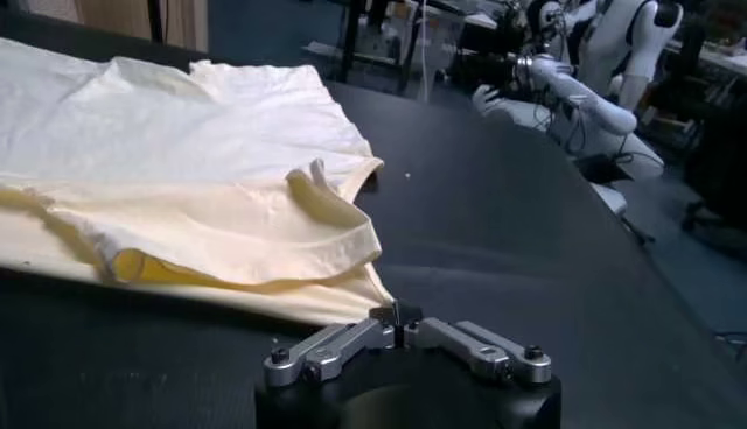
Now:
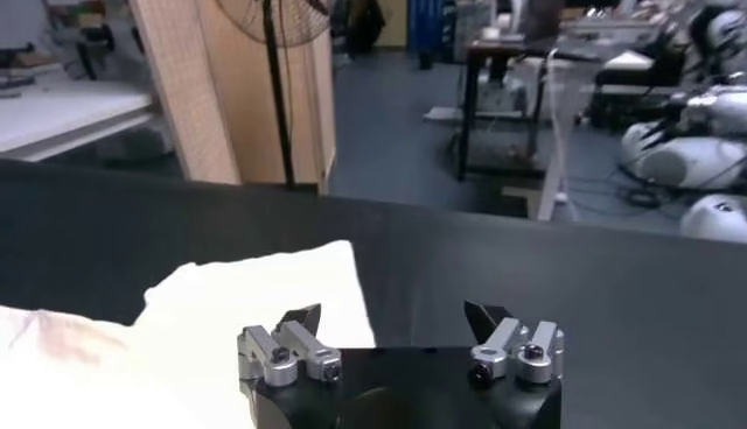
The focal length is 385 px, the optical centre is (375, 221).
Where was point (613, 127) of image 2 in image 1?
[466, 89]
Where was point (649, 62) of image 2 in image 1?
[496, 24]
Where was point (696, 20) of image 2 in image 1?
[531, 4]
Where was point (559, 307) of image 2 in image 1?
[416, 138]
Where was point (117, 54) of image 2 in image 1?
out of view
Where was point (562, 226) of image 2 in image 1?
[422, 103]
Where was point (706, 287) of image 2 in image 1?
[497, 139]
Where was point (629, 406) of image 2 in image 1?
[448, 177]
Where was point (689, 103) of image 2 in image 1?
[518, 61]
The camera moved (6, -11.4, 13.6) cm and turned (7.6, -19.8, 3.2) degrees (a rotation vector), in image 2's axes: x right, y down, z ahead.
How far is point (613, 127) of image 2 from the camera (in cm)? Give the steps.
Same point in image 1: (466, 89)
Lens distortion: small
Without the rotation = (466, 89) rotated by (-7.6, 19.8, -3.2) degrees = (611, 119)
Shift in y = 119 - 127 = -8 px, too small to triangulate
Depth by eye ≈ 310.3 cm
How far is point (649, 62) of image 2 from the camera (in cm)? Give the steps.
Same point in image 1: (496, 24)
Lens distortion: small
Without the rotation = (496, 24) rotated by (-7.6, 19.8, -3.2) degrees = (641, 45)
Shift in y = 45 - 62 = -17 px
Pixels from centre = 45 - 221 = -176 px
Depth = (focal length · move down - pixels from centre · move ahead) / shift = (385 · (-11.4) - (-176) · 13.6) / (-17) = (-4389 - (-2393.6)) / (-17) = -1995.4 / (-17) = 117.4 cm
